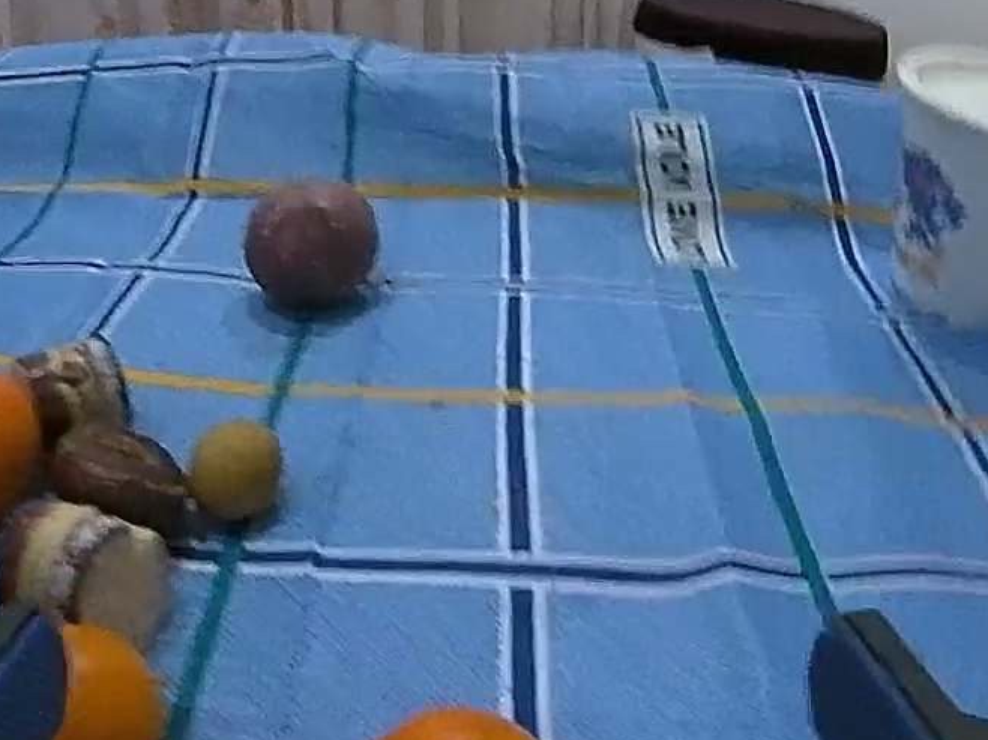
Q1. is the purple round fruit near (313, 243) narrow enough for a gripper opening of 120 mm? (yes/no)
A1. yes

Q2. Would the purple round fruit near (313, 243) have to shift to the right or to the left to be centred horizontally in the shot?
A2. right

